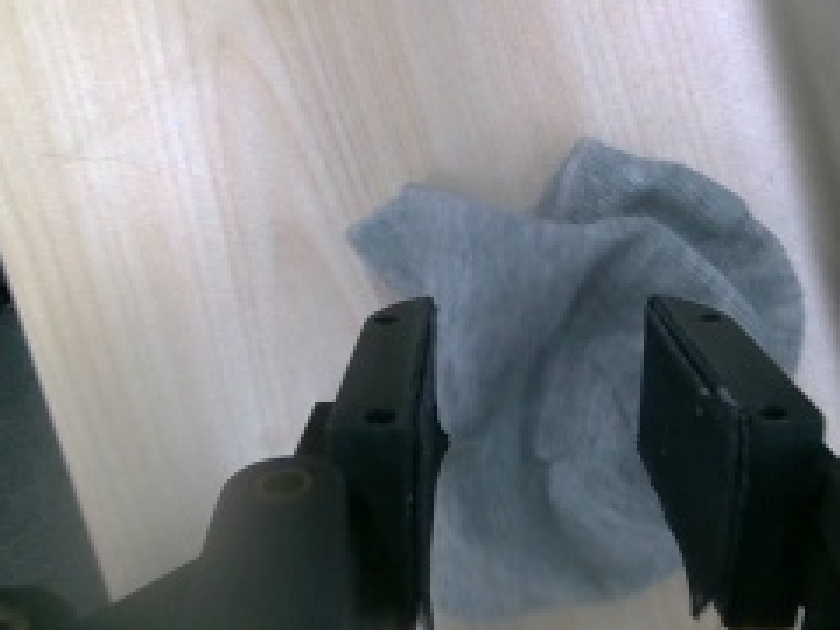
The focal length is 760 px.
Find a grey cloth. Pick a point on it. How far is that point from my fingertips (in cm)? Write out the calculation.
Where the fingertips would meet: at (535, 358), depth ~ 11.2 cm
Grey cloth: at (540, 285), depth ~ 12.1 cm
Forward = object depth - fingertip depth = 12.1 - 11.2 = 0.9 cm
Right of the fingertips ~ 0.2 cm
Down from the fingertips ~ -1.1 cm
Straight-line distance = sqrt(forward**2 + right**2 + down**2) = sqrt(0.9**2 + 0.2**2 + (-1.1)**2) = 1.4 cm
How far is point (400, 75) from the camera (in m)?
0.157
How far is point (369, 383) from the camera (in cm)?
8.3
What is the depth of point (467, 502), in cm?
13.6
